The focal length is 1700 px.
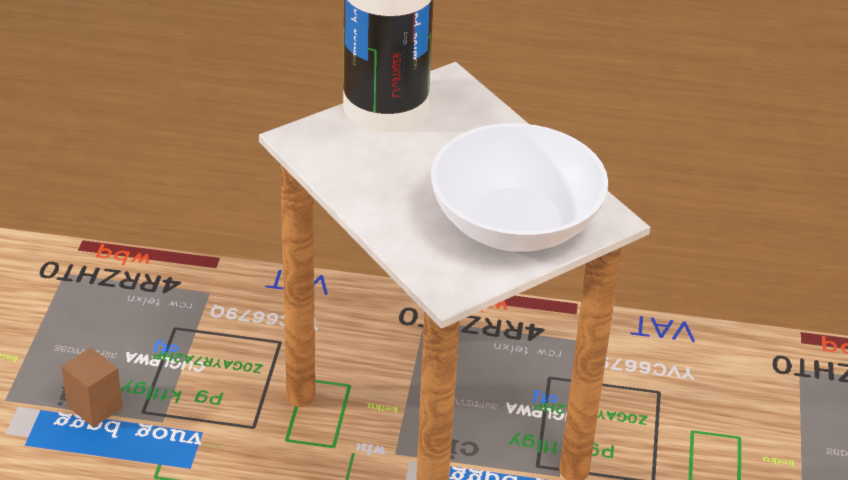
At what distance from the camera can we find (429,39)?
111.5 centimetres

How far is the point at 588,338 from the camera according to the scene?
3.738 feet

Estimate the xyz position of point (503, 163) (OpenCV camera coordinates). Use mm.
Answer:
(51, -49, 1096)

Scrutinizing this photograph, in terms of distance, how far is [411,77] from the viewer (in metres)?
1.118

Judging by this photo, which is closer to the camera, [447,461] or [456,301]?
[456,301]

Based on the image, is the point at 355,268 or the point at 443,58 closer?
the point at 355,268

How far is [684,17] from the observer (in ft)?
10.140

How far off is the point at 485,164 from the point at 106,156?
5.661ft

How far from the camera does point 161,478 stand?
1221 millimetres

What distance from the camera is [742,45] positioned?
3028mm

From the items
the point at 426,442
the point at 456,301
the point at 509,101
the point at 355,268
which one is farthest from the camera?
the point at 509,101

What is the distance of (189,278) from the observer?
1.383m

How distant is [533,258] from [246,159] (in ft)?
5.665

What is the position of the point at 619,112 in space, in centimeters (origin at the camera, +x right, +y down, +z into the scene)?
(32.9, -21.5, 286.4)

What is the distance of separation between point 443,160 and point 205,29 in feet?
6.585

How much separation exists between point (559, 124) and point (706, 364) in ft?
5.027

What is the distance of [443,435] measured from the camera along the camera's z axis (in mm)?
1095
